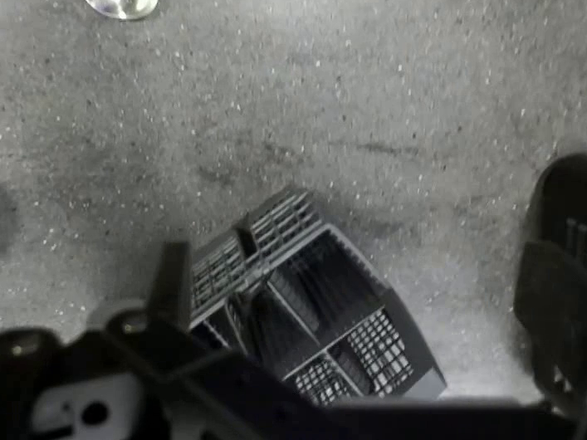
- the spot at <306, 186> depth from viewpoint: 51.3 cm
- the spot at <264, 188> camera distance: 50.4 cm
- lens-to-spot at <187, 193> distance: 49.0 cm
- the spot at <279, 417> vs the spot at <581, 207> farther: the spot at <581, 207>
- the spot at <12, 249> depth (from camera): 47.5 cm
